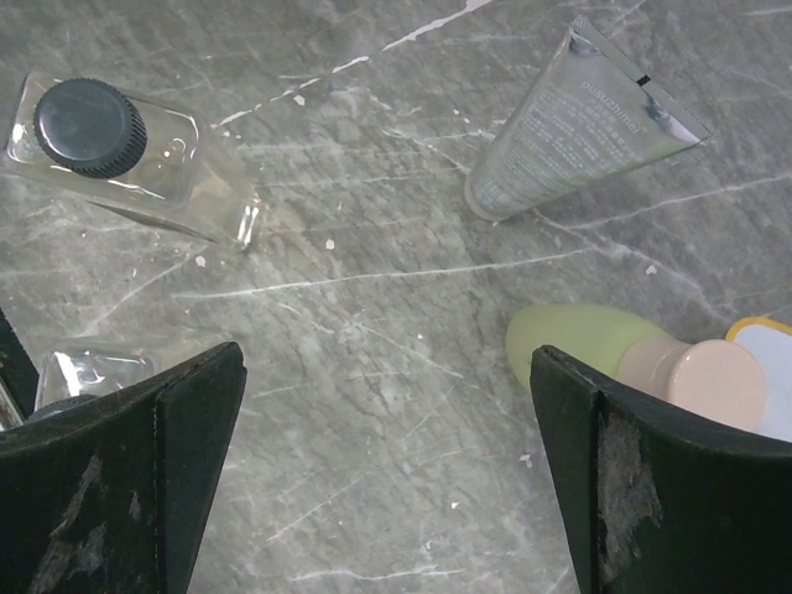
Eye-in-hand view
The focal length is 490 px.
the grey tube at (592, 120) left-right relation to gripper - Right.
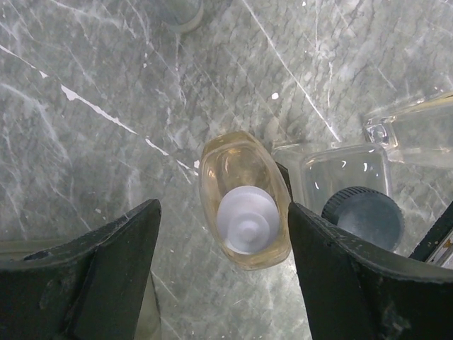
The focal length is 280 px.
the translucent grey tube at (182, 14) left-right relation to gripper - Left.
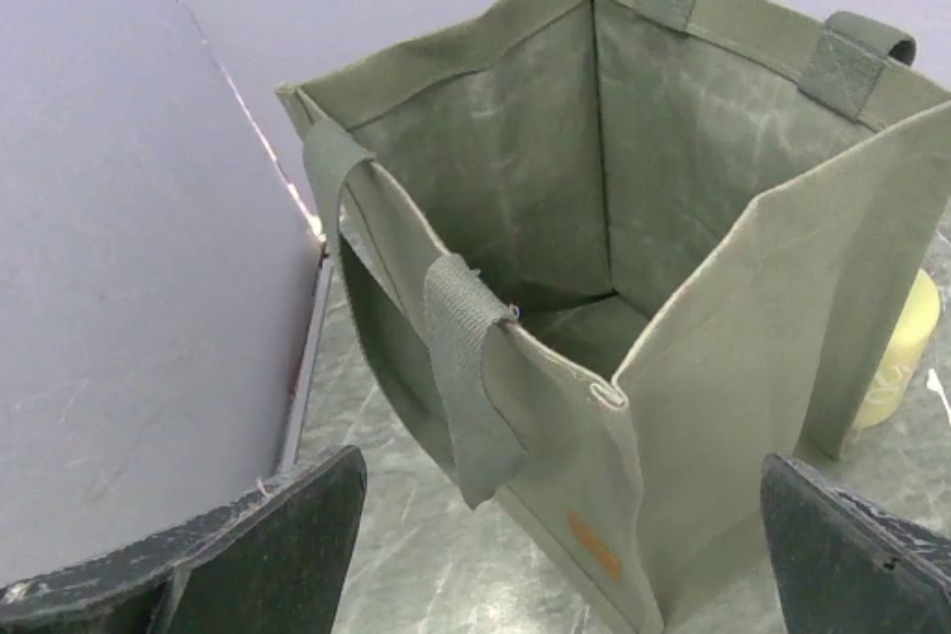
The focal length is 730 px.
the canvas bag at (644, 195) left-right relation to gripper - Right.
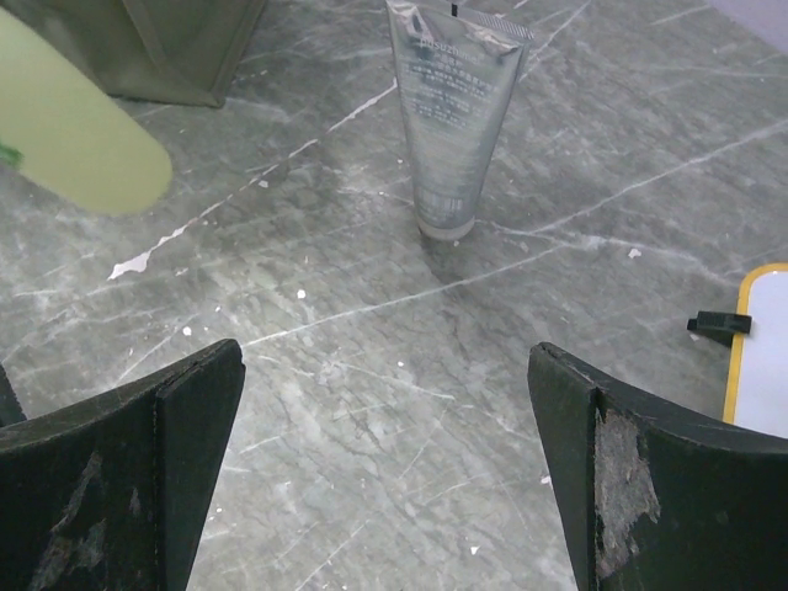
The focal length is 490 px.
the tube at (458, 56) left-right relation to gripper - Right.
